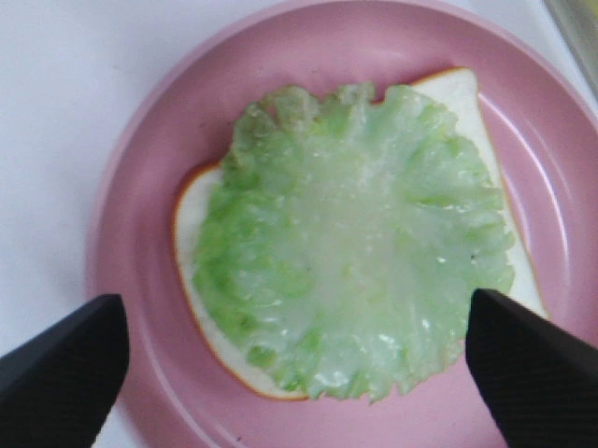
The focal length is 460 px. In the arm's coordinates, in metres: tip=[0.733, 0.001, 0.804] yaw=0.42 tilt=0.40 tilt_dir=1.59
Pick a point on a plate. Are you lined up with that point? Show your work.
Plate: pixel (183, 401)
Spot straight below the gripper: (275, 293)
Gap right in the picture ≈ -0.031 m
Gap up in the picture ≈ -0.042 m
Picture right, in the arm's axes = (cos(yaw), sin(yaw)) = (cos(0.42), sin(0.42)) = (0.913, 0.408)
Picture up, in the arm's axes = (-sin(yaw), cos(yaw)) = (-0.408, 0.913)
Move = gap right × picture right + gap up × picture up = -0.031 × (0.913, 0.408) + (-0.042) × (-0.408, 0.913) = (-0.011, -0.051) m
Goal = tip + move = (0.733, 0.001) + (-0.011, -0.051) = (0.722, -0.050) m
Distance to move = √((-0.011)² + (-0.051)²) = 0.052 m
Lined up (within 0.02 m)? 0.052 ≥ 0.02, so no
